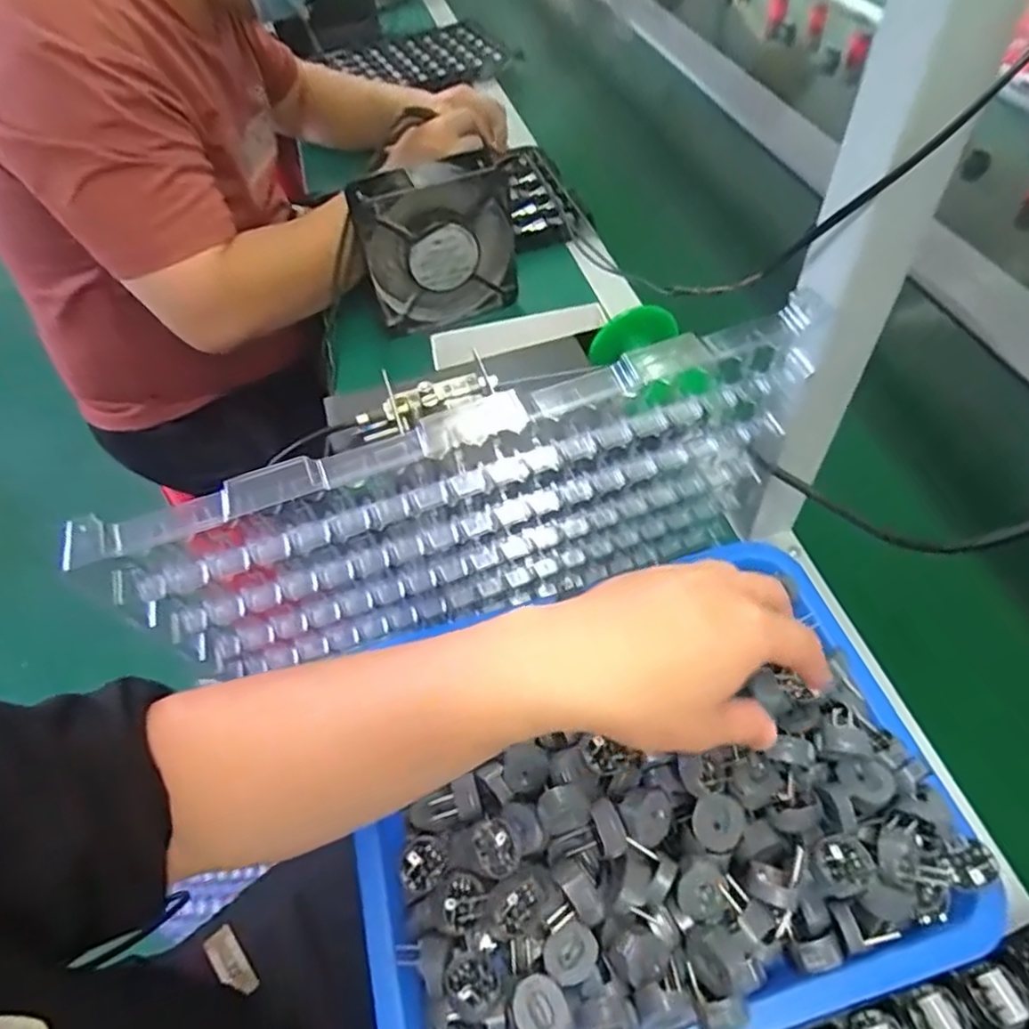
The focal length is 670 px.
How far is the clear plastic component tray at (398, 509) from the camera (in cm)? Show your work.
Edges: (66, 576), (810, 343)
True size ≈ 45.2 cm
Size in the image = sqrt((810 - 66)^2 + (576 - 343)^2) = 780 px
Depth = focal length * true size / size in the image = 670 * 45.2 / 780 = 38.8 cm
